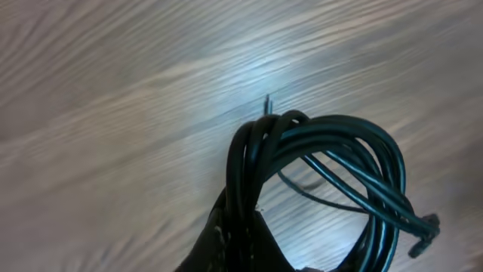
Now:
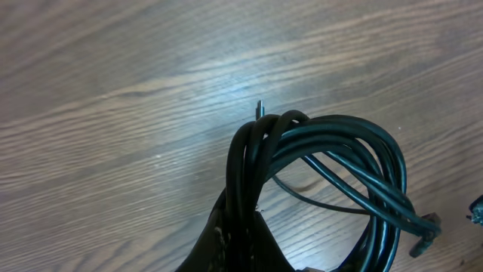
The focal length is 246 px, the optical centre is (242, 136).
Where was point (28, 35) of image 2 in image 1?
[63, 37]
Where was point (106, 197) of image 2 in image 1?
[146, 178]
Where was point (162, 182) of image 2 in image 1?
[195, 160]
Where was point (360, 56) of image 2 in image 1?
[380, 18]
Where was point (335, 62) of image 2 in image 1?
[354, 28]
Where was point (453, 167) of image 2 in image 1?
out of view
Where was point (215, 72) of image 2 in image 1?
[235, 52]
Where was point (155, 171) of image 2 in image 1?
[187, 150]
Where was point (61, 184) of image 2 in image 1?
[106, 169]
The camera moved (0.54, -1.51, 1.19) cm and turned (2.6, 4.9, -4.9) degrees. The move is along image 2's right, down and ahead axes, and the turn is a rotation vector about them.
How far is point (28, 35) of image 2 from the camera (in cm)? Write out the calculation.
Match in image 1: (63, 37)
Lens distortion: small
Without the rotation = (63, 37) rotated by (-2.6, -4.9, 4.9) degrees = (42, 27)
Disparity in x = 42 - 28 = 14 px
Pixels from centre = 42 - 242 = -200 px
Depth = (focal length * move right - pixels from centre * move ahead) / disparity = (246 * 0.54 - (-200) * 1.19) / 14 = (132.84 - (-238)) / 14 = 370.84 / 14 = 26.5 cm
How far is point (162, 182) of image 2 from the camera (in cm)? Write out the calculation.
Match in image 1: (195, 160)
Lens distortion: small
Without the rotation = (195, 160) rotated by (-2.6, -4.9, 4.9) degrees = (170, 167)
Disparity in y = 167 - 182 = -15 px
Pixels from centre = 167 - 136 = 31 px
Depth = (focal length * move down - pixels from centre * move ahead) / disparity = (246 * (-1.51) - 31 * 1.19) / (-15) = (-371.46 - 36.89) / (-15) = -408.35 / (-15) = 27.2 cm
